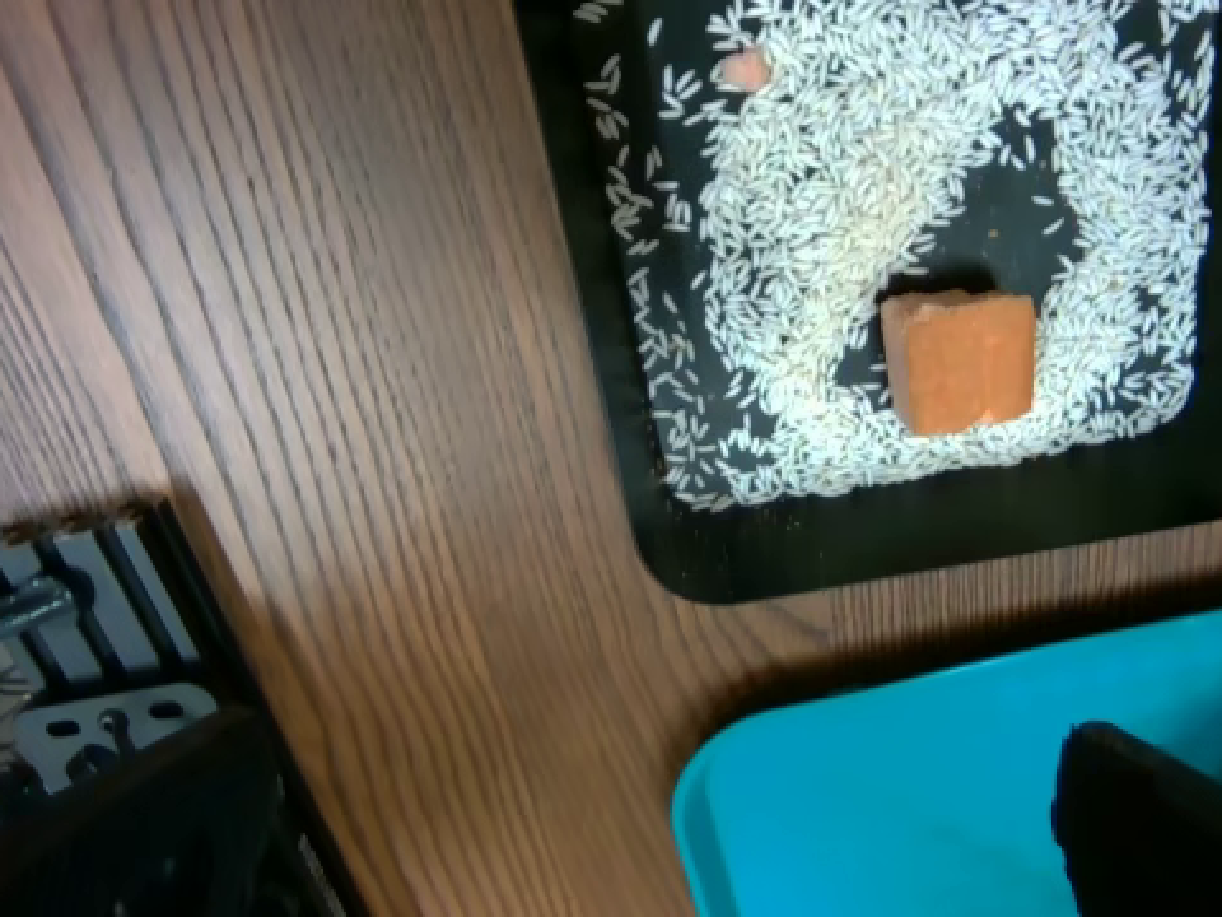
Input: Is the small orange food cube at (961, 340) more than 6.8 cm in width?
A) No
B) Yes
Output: A
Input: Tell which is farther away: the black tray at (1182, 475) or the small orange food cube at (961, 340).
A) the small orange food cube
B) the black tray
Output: B
